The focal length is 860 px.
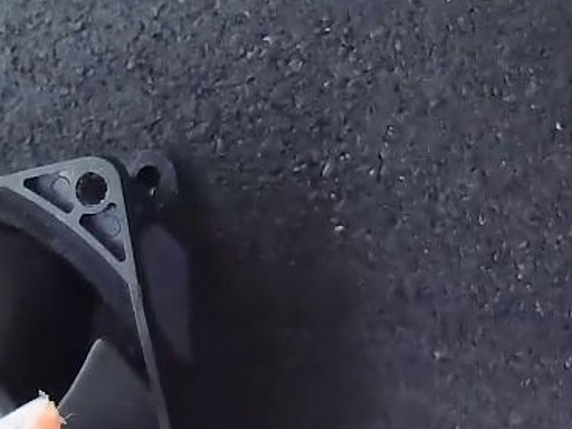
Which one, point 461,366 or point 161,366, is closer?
point 161,366

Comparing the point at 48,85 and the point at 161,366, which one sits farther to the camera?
the point at 48,85

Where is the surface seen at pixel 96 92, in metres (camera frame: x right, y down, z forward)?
(-0.035, -0.023, 0.150)

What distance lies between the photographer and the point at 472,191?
143 mm

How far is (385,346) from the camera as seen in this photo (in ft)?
0.485

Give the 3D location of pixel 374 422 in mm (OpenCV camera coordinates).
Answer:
(16, 37, 150)

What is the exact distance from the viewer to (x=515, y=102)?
0.140 meters

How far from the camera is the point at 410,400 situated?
0.148 metres

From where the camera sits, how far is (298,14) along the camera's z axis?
0.144 metres

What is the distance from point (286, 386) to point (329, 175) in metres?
0.038

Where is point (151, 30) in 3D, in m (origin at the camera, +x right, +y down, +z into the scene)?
(-0.025, -0.033, 0.147)

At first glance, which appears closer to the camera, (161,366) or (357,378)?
(161,366)

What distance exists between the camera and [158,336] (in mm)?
122

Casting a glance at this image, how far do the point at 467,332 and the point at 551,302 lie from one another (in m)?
0.016

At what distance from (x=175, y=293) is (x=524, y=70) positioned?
0.069m

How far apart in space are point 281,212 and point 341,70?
0.088 ft

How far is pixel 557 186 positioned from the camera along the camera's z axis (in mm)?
141

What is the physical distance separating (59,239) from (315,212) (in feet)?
0.152

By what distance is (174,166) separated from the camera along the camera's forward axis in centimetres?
14.9

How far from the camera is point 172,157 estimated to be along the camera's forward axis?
149mm
